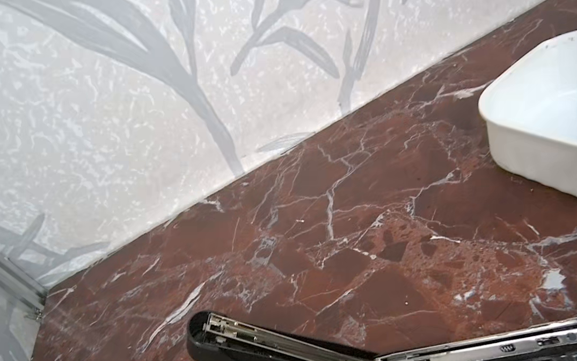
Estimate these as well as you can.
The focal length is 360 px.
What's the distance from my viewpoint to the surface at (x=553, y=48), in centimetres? Close to 40.5 centimetres.
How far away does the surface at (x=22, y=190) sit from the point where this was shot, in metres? Looks like 0.518 metres.
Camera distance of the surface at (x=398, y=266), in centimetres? Close to 34.8 centimetres.
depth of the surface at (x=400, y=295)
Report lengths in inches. Close to 12.7 inches.
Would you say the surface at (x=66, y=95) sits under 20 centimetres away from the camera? no
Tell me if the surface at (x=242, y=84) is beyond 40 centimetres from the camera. yes
